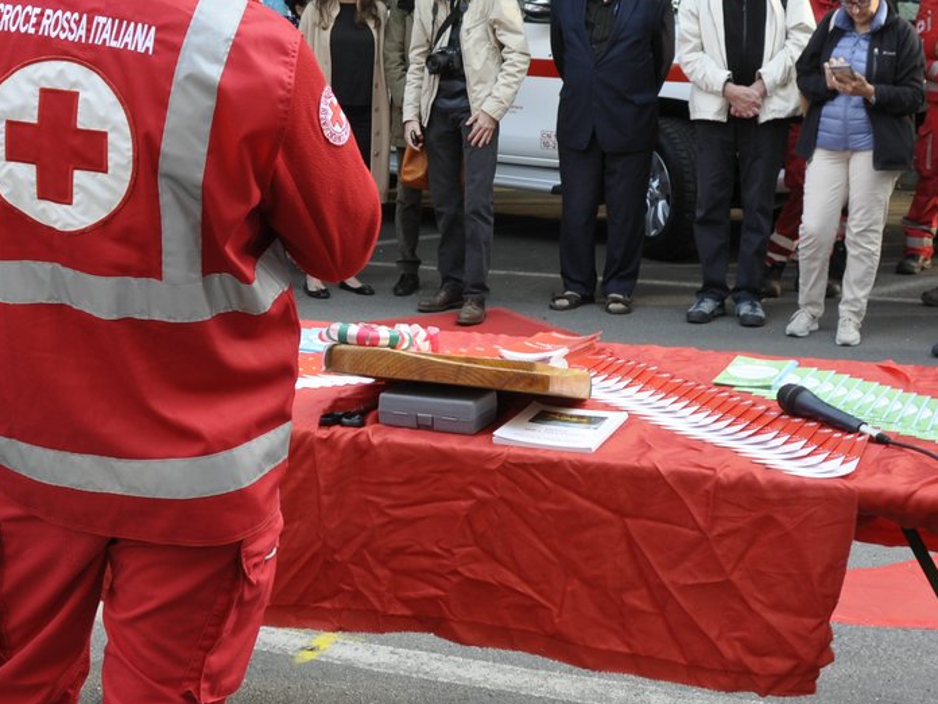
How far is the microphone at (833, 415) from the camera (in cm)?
351.4
